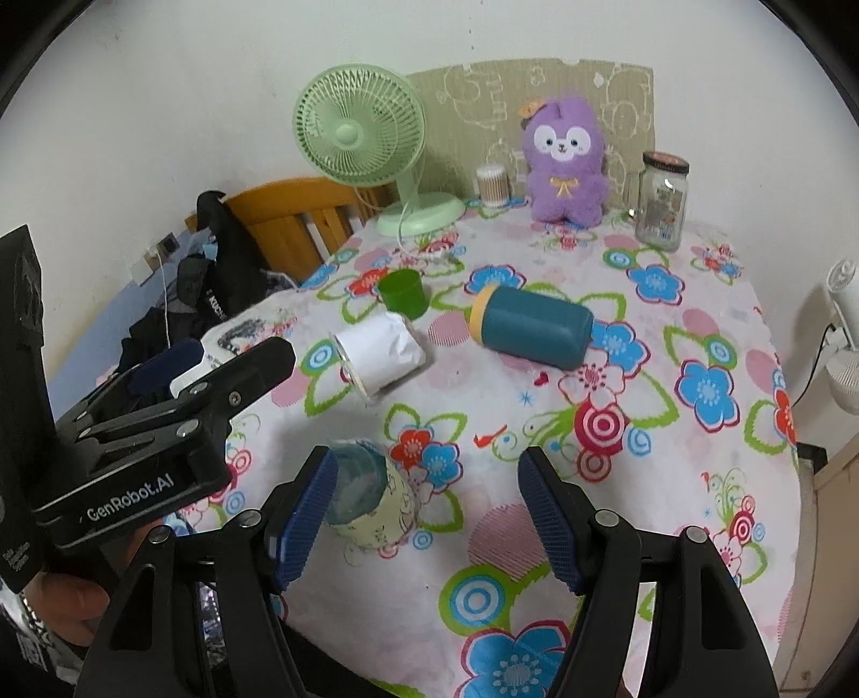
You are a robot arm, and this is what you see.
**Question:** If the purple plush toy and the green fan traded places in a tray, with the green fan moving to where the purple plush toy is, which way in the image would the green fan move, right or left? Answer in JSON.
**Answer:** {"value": "right"}

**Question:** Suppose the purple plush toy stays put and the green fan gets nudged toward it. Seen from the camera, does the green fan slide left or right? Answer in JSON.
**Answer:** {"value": "right"}

